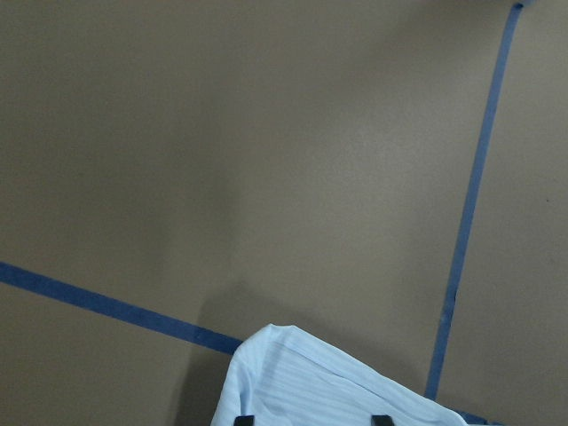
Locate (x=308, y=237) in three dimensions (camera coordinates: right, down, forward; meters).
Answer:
(0.016, 0.015, 0.276)

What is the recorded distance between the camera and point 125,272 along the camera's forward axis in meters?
0.240

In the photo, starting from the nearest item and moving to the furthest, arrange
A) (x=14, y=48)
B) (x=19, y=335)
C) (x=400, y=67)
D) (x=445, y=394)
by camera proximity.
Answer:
(x=19, y=335) < (x=14, y=48) < (x=445, y=394) < (x=400, y=67)

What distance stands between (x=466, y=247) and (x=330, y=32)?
0.624 feet

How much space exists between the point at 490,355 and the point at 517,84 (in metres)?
0.225

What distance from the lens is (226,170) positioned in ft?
0.874

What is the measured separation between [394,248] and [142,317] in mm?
174

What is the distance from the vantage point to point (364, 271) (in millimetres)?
285

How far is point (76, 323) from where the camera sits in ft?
0.749

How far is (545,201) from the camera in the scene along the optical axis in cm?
33.9

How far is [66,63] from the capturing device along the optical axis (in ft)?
0.811

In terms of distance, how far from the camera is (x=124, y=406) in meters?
0.227

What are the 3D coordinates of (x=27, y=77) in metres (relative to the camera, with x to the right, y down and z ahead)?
(-0.150, -0.081, 0.240)

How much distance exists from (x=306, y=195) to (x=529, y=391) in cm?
22.5

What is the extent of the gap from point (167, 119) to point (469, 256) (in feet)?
0.780

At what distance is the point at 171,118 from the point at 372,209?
0.149 metres

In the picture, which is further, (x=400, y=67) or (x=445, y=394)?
(x=400, y=67)

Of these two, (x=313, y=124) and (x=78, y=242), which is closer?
(x=78, y=242)

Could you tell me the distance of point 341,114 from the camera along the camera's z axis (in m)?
0.297

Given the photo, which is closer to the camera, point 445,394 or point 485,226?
point 445,394

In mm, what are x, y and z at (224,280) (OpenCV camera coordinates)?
(-37, 40, 256)

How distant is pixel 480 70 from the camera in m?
0.341

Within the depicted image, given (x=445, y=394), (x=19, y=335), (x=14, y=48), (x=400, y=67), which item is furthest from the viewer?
(x=400, y=67)
